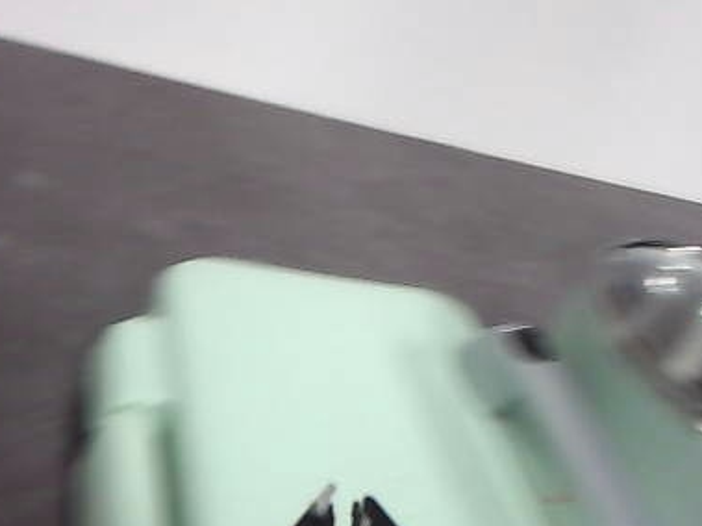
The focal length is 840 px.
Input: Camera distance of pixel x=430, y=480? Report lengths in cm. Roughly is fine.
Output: about 32 centimeters
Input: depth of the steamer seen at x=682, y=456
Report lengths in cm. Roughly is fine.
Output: about 34 centimeters
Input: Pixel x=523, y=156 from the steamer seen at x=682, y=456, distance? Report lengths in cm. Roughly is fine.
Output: about 59 centimeters
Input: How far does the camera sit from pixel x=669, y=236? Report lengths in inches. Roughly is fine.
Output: about 35 inches
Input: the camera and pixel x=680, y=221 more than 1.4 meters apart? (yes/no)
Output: no
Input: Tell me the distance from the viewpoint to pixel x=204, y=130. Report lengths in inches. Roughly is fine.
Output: about 27 inches
